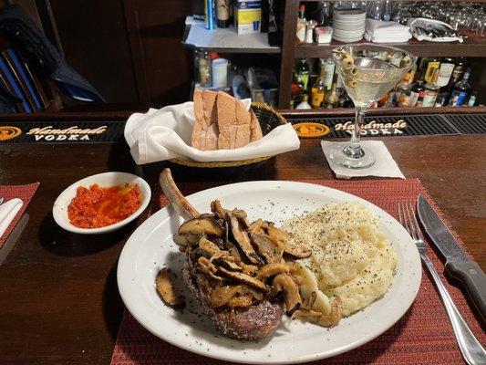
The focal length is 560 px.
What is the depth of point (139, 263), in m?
0.632
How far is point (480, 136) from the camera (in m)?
0.897
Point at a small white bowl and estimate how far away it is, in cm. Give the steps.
Pixel: (101, 182)
Edge pixels: (52, 214), (148, 185)
Span in the image = sqrt((148 - 52)^2 + (214 - 185)^2) = 100 px
Real span: about 13.1 cm
Depth = focal length * real span / span in the image = 560 * 13.1 / 100 = 73.4 cm
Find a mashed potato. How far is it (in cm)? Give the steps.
Pixel: (346, 253)
Edge pixels: (315, 211), (378, 297)
Span in the image = sqrt((378 - 315)^2 + (297 - 211)^2) = 107 px
Real span: about 12.2 cm
Depth = focal length * real span / span in the image = 560 * 12.2 / 107 = 63.9 cm
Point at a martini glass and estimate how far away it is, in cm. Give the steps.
Pixel: (366, 90)
Edge pixels: (346, 166), (377, 46)
Span in the image = sqrt((377 - 346)^2 + (166 - 46)^2) = 124 px
Real span: about 18.4 cm
Depth = focal length * real span / span in the image = 560 * 18.4 / 124 = 83.1 cm
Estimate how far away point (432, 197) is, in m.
0.766
